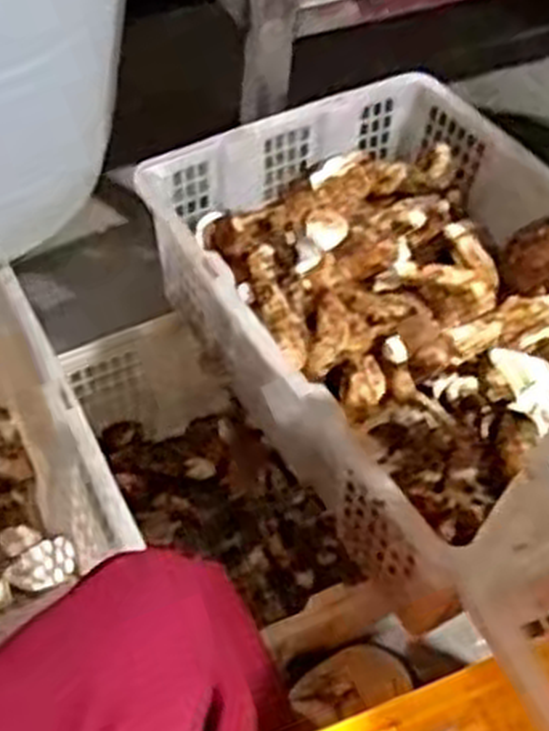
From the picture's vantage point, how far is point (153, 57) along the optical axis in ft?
5.072

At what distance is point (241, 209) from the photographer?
0.986 m

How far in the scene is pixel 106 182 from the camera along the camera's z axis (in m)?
1.400

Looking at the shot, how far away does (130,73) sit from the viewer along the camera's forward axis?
1.549 m

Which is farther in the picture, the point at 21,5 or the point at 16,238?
the point at 16,238

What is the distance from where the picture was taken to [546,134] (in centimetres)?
158.1

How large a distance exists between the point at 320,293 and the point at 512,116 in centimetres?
81.6

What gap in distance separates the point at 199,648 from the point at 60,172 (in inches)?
32.92

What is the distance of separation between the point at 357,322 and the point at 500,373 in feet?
0.415

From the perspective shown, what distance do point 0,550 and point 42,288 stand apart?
45.4 centimetres

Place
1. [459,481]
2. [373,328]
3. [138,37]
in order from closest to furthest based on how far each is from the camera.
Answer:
[459,481] → [373,328] → [138,37]

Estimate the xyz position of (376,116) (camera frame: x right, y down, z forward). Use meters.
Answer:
(0.105, -0.256, 1.030)

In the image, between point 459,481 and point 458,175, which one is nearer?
point 459,481

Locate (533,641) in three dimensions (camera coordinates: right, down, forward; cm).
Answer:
(16.0, 17.0, 67.4)

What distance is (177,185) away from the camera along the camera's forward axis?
37.47 inches

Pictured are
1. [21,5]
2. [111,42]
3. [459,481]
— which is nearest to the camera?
[459,481]

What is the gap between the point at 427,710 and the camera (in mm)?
660

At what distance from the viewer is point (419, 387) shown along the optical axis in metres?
0.855

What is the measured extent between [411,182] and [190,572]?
56.9cm

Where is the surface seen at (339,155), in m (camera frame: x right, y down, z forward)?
(0.066, -0.213, 1.015)

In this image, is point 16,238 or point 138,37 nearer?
point 16,238

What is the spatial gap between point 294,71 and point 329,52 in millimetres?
44

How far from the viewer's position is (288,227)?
0.898 meters
